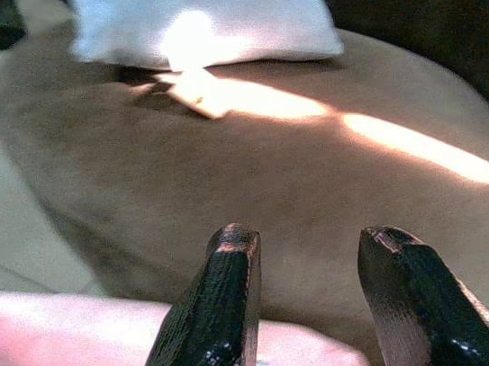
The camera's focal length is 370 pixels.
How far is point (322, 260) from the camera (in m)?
0.274
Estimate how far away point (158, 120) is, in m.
0.338
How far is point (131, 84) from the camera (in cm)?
36.8
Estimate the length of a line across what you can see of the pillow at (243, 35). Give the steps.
True span: about 26.9 cm
Opposite edges: (77, 35), (337, 35)
Apparent span = 337 - 77 = 260 px
